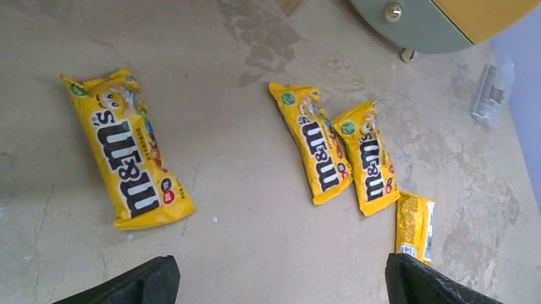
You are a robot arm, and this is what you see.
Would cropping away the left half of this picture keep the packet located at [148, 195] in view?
No
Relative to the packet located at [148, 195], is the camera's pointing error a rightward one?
Yes
